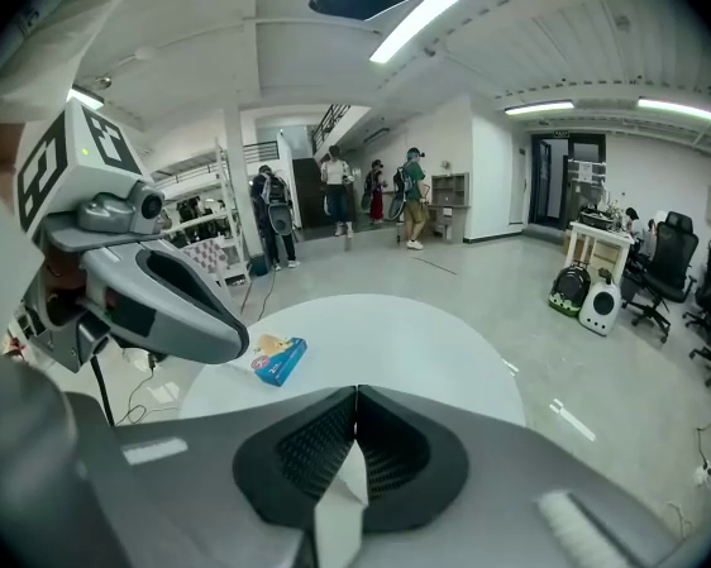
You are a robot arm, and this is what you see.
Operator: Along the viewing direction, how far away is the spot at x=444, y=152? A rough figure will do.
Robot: 299 cm
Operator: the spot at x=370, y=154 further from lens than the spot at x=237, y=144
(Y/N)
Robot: Y
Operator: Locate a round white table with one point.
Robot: x=401, y=335
